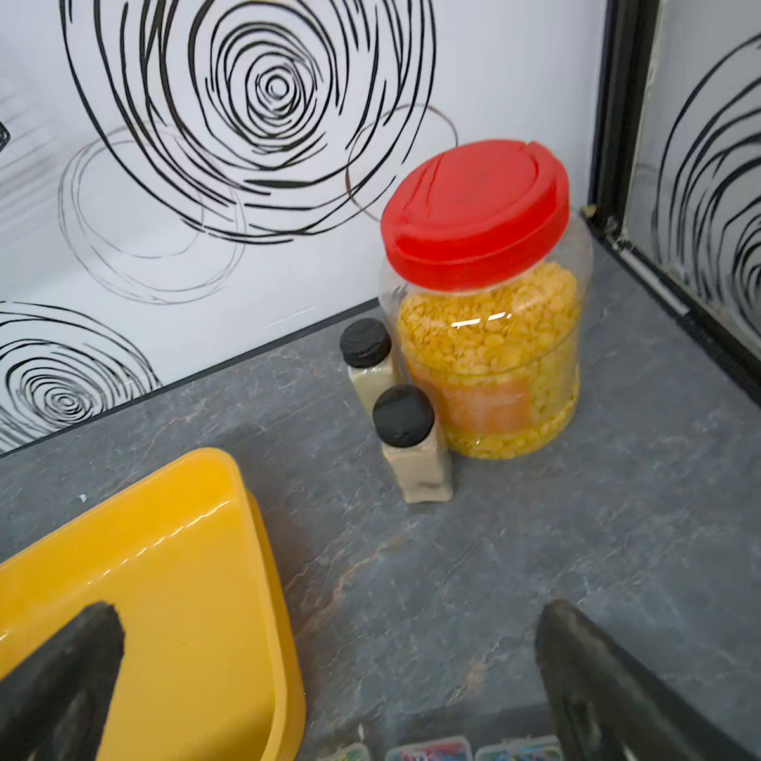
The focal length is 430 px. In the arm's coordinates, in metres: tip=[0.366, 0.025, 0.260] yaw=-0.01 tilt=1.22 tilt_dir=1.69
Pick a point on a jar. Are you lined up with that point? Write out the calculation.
Jar: at (487, 241)
Where the gripper would land, going straight down: (460, 736)
Gap right in the picture ~ 0.071 m
Gap up in the picture ~ 0.177 m
Picture right, in the arm's axes = (cos(yaw), sin(yaw)) = (cos(-0.01), sin(-0.01)) = (1.000, -0.010)
Picture up, in the arm's axes = (-sin(yaw), cos(yaw)) = (0.010, 1.000)
Move = gap right * picture right + gap up * picture up = 0.071 * (1.000, -0.010) + 0.177 * (0.010, 1.000) = (0.073, 0.176) m
Goal = tip + move = (0.366, 0.025) + (0.073, 0.176) = (0.439, 0.201) m
Distance to move = sqrt(0.073**2 + 0.176**2) = 0.191 m
Lined up (within 0.02 m)? 0.191 >= 0.02, so no
